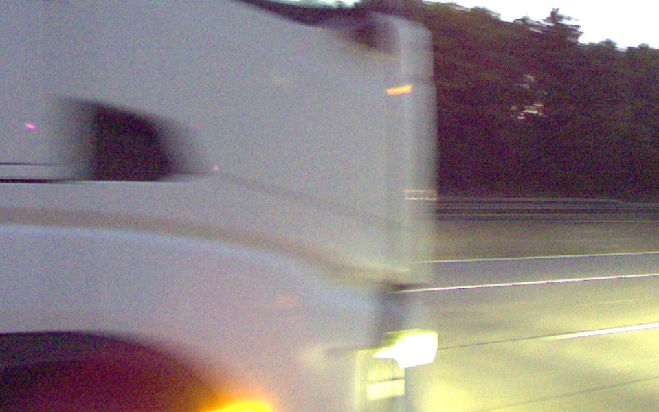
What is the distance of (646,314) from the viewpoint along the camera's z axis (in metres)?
8.72

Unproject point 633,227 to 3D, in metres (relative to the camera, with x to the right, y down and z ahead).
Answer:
(9.02, 0.60, 19.63)

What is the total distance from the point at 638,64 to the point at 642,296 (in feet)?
175

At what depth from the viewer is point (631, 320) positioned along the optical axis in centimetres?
832

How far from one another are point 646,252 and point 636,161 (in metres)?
43.1

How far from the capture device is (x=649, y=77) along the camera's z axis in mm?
57302

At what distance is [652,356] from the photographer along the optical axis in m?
6.46

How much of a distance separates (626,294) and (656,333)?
3039 millimetres

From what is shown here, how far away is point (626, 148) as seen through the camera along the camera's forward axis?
186 ft

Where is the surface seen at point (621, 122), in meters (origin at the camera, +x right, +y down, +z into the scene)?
(22.78, -6.26, 51.56)

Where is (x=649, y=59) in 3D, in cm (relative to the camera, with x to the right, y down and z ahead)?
(2791, -1230, 5751)

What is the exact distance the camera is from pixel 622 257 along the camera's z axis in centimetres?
1692

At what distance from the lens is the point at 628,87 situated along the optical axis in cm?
5277

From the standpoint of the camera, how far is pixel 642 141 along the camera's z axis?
185 ft

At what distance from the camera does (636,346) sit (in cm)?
676
